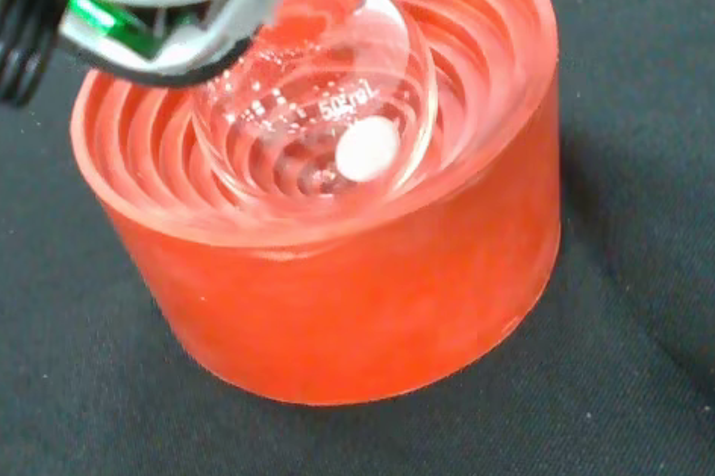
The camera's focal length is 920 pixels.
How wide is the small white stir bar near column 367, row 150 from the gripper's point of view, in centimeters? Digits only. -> 1.3
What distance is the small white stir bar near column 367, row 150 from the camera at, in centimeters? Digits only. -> 16.6
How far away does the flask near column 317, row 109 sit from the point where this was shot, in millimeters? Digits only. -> 166
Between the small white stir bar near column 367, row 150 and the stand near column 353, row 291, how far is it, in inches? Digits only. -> 1.0
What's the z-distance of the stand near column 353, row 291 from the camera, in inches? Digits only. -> 6.3
